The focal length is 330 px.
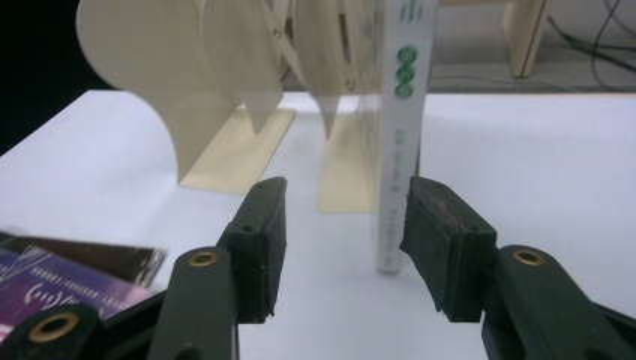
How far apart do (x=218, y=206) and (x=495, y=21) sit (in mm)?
2138

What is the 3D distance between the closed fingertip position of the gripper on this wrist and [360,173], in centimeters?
18.8

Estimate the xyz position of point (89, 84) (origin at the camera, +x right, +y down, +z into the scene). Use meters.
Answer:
(-0.937, -0.394, 1.326)

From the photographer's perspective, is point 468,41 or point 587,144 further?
point 468,41

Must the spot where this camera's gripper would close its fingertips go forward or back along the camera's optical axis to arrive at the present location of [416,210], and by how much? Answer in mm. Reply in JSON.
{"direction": "back", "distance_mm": 26}

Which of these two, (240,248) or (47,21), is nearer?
(240,248)

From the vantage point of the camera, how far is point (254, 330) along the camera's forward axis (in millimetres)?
218

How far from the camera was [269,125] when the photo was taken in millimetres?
376

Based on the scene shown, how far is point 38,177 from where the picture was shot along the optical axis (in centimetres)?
38.1

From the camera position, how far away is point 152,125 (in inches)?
16.55

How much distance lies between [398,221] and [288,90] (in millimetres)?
278

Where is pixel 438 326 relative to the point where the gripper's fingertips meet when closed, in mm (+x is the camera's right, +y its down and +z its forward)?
(66, 84, 88)

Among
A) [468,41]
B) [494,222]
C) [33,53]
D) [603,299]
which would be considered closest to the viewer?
[603,299]

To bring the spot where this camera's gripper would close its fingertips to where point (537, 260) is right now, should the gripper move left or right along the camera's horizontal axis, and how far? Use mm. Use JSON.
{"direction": "right", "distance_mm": 35}

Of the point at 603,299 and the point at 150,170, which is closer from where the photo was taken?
the point at 603,299

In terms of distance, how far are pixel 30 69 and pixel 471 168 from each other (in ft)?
4.78

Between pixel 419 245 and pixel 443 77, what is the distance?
1686 mm

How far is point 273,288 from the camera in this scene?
3.07 inches

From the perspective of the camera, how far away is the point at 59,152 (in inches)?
16.28

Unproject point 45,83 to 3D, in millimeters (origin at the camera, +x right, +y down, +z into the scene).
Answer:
(-986, -354, 1172)

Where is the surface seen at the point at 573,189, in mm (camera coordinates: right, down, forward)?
(199, 7, 252)

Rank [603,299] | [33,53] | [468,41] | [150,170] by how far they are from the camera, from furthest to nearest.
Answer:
[468,41] → [33,53] → [150,170] → [603,299]

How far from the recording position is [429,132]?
32.4cm

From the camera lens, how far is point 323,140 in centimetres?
34.3

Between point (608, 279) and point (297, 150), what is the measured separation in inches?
10.27

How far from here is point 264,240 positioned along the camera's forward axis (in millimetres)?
71

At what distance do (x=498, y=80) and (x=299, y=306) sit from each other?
161.5 centimetres
